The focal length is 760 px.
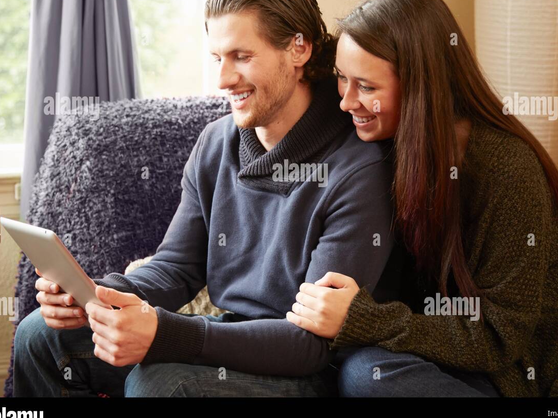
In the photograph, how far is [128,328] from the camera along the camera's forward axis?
132 centimetres

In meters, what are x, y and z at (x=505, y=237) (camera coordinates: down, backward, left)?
(0.05, -1.44, -0.43)

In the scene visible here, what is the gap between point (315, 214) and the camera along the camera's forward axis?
150 cm

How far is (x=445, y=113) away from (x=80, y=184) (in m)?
1.03

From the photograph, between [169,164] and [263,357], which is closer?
[263,357]

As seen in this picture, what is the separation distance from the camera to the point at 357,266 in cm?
146

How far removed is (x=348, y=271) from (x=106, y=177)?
844 millimetres

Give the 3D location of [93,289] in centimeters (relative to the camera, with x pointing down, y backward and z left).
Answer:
(14, -134, 32)

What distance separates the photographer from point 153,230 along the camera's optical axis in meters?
2.09

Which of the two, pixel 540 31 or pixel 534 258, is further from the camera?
pixel 540 31

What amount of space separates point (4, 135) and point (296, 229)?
1515 mm

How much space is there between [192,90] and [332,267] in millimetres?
1519

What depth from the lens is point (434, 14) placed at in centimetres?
150

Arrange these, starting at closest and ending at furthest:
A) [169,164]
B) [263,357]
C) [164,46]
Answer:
[263,357] < [169,164] < [164,46]

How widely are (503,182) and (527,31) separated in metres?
1.10

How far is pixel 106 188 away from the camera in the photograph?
2.02m

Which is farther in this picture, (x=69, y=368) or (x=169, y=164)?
(x=169, y=164)

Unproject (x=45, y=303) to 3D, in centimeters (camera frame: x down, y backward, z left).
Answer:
(18, -150, 46)

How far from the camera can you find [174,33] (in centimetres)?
275

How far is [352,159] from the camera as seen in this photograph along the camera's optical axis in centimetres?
153

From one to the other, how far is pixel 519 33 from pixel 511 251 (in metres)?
1.17

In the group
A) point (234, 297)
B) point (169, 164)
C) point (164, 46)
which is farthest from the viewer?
point (164, 46)

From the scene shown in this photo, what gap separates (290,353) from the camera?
1.39 meters
